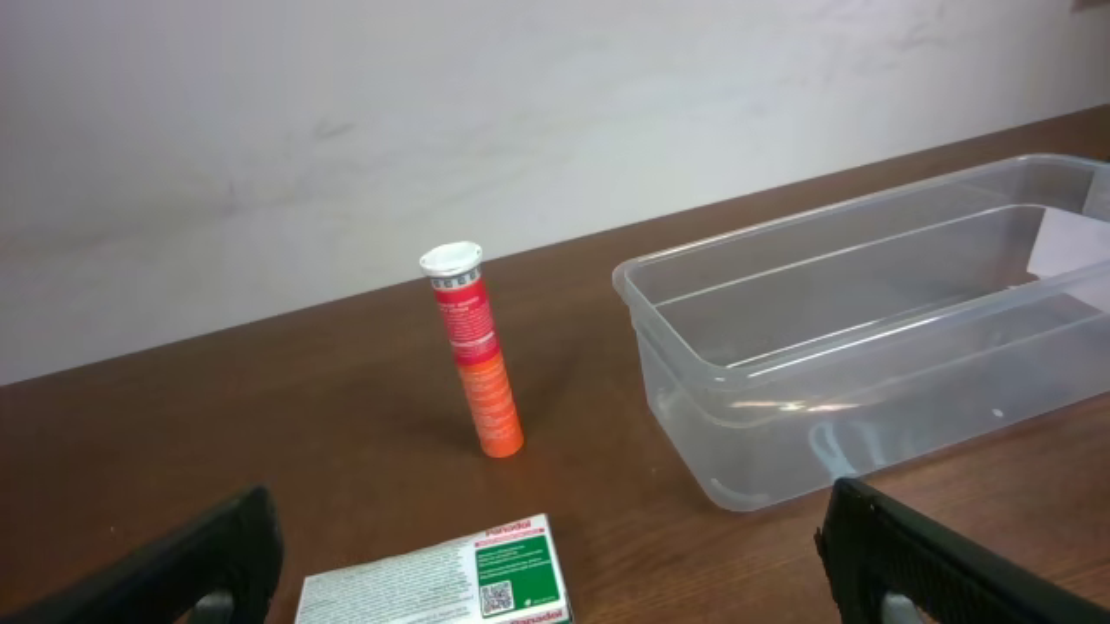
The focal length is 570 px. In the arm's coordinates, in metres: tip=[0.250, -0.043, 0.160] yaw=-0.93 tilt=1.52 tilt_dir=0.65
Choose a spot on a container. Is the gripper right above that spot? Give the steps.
Container: pixel (965, 323)
Going straight down, the gripper lands: below the image
Offset right in the image ~ 0.168 m
Offset up in the image ~ 0.144 m
Image right, in the arm's axes = (cos(yaw), sin(yaw)) = (cos(-0.93), sin(-0.93)) = (0.598, -0.802)
Image up, in the arm's axes = (-sin(yaw), cos(yaw)) = (0.802, 0.598)
Move = offset right * image right + offset up * image up = 0.168 * (0.598, -0.802) + 0.144 * (0.802, 0.598) = (0.216, -0.049) m
Goal = tip + move = (0.250, -0.043) + (0.216, -0.049) = (0.466, -0.092) m
Distance to move = sqrt(0.216**2 + (-0.049)**2) = 0.221 m
Lined up (within 0.02 m)? 0.221 >= 0.02, so no
